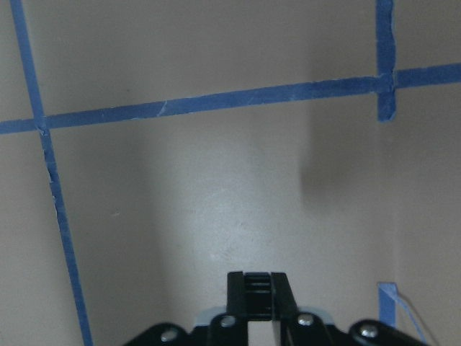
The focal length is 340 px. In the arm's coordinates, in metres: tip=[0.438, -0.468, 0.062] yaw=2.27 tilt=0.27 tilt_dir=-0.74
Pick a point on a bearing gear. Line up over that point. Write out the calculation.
Bearing gear: pixel (258, 278)
Going straight down, the gripper lands at: (256, 293)
Offset right in the picture ~ 0.003 m
Offset up in the picture ~ 0.011 m
Picture right, in the arm's axes = (cos(yaw), sin(yaw)) = (cos(2.27), sin(2.27)) = (-0.644, 0.765)
Picture up, in the arm's axes = (-sin(yaw), cos(yaw)) = (-0.765, -0.644)
Move = offset right * picture right + offset up * picture up = 0.003 * (-0.644, 0.765) + 0.011 * (-0.765, -0.644) = (-0.010, -0.005) m
Target = tip + move = (0.438, -0.468) + (-0.010, -0.005) = (0.428, -0.473) m
Distance to move = sqrt((-0.010)**2 + (-0.005)**2) = 0.011 m
Already lined up (within 0.02 m)? 0.011 < 0.02, so yes
